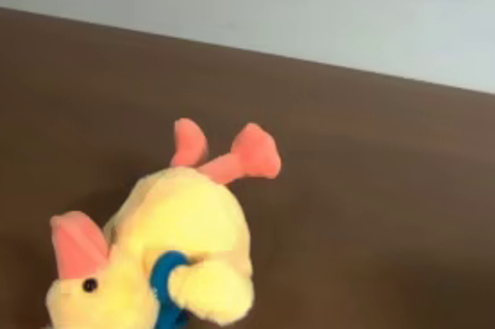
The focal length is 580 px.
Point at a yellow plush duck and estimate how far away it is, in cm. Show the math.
Location: (154, 269)
Edge pixels: (52, 236), (249, 260)
Apparent size = sqrt((249 - 52)**2 + (260 - 236)**2) = 198 px
Physical size ~ 9.6 cm
Depth = focal length * physical size / apparent size = 580 * 9.6 / 198 = 28.1 cm
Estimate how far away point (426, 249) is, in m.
0.381
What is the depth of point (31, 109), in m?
0.455
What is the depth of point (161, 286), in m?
0.266
